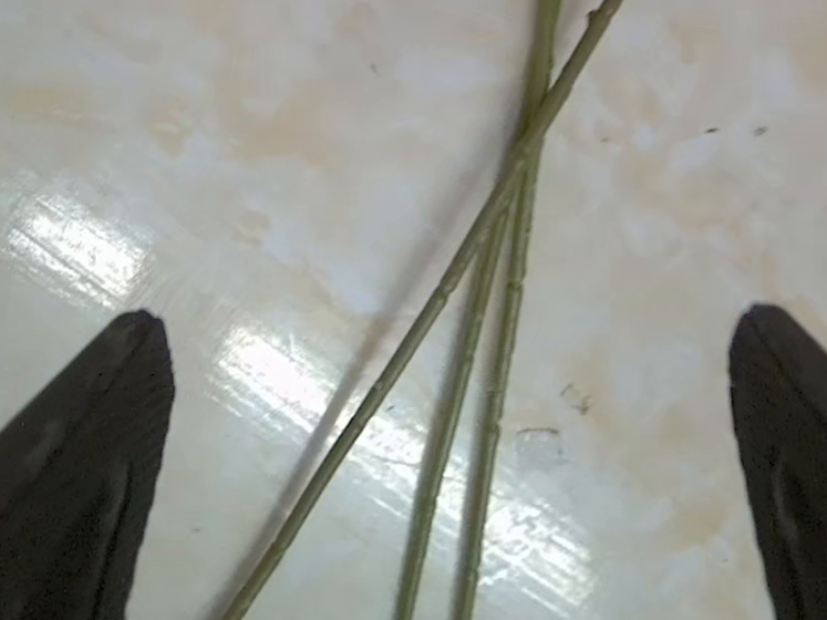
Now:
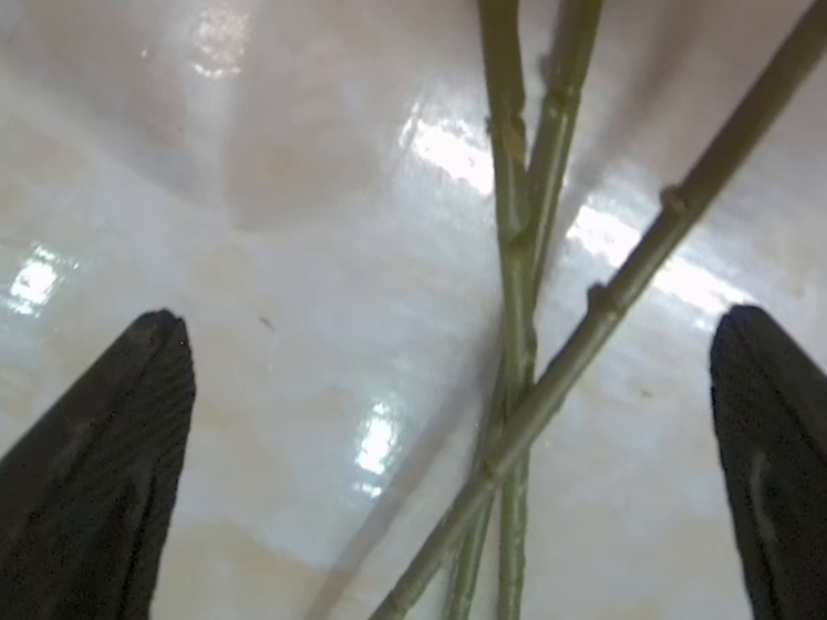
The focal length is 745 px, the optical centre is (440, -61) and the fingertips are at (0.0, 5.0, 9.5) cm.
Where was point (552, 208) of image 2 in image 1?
out of view
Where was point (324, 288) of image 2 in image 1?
[418, 43]
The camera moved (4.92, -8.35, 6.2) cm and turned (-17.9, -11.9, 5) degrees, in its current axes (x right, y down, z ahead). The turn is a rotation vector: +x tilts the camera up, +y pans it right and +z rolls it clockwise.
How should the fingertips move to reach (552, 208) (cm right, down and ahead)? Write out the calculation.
In image 1: out of view, so can't triangulate
Depth ≈ 10.5 cm
Right of the camera ≈ 1.6 cm
Down from the camera ≈ 3.6 cm
From the fingertips = (right, down, depth) - fingertips = (1.6, 3.6, 10.5) - (0.0, 5.0, 9.5) = (1.6, -1.4, 1.0) cm
Would closing now pinch that exact spot? no
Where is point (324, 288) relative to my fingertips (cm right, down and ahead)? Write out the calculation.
In image 1: (418, 43)
Lens distortion: small
Corrected for the turn = (418, 43) rotated by (17.9, 11.9, -5) degrees = (575, -198)
Disparity in y = -198 - 288 = -486 px
Pixels from centre = -198 - (-61) = -137 px
Depth = (focal length × move down - pixels from centre × move ahead) / disparity = (745 × (-8.35) - (-137) × 6.2) / (-486) = (-6220.75 - (-849.4)) / (-486) = -5371.35 / (-486) = 11.1 cm
Right of the camera ≈ -1.7 cm
Down from the camera ≈ 4.8 cm
From the fingertips = (right, down, depth) - fingertips = (-1.7, 4.8, 11.1) - (0.0, 5.0, 9.5) = (-1.7, -0.2, 1.6) cm
Would closing now pinch that exact spot? maybe
